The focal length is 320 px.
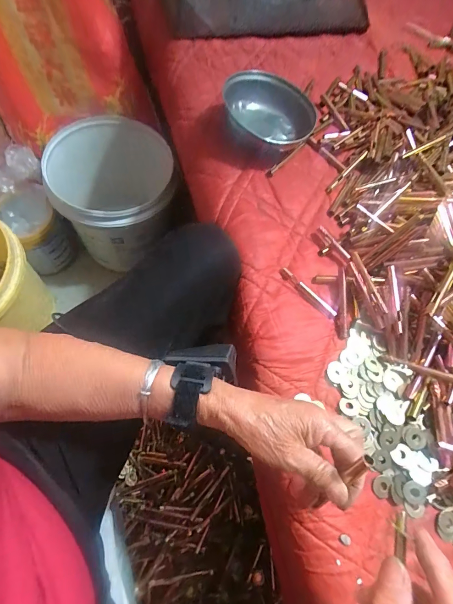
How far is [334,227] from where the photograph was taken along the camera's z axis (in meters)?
0.465

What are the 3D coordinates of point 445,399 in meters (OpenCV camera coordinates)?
(0.244, 0.108, 0.360)

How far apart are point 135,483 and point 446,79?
3.148 feet

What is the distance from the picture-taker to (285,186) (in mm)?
477

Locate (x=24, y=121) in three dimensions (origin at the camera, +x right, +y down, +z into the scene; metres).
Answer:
(-0.506, -0.451, 0.808)

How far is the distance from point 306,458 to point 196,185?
40.7cm

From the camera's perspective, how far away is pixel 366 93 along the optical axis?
0.578 meters

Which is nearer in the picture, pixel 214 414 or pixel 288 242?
pixel 214 414

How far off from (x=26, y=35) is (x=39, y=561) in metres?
0.839

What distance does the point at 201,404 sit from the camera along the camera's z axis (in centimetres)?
27.5

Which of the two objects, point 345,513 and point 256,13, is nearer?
point 345,513

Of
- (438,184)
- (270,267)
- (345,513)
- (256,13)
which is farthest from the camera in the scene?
(256,13)

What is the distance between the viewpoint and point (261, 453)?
0.864 ft

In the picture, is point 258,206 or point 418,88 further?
point 418,88

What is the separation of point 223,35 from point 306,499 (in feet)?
2.402

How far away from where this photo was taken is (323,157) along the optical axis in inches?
20.01

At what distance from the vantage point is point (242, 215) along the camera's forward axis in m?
0.441

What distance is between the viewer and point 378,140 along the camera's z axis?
50.2 centimetres

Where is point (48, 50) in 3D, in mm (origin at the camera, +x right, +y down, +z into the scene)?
(-363, -513, 660)

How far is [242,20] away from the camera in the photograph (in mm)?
550

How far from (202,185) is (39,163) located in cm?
48.2

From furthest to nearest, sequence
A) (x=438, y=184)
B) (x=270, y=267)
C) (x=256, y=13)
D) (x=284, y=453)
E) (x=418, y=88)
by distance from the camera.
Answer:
(x=418, y=88) → (x=256, y=13) → (x=438, y=184) → (x=270, y=267) → (x=284, y=453)

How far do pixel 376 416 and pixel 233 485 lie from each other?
0.332m
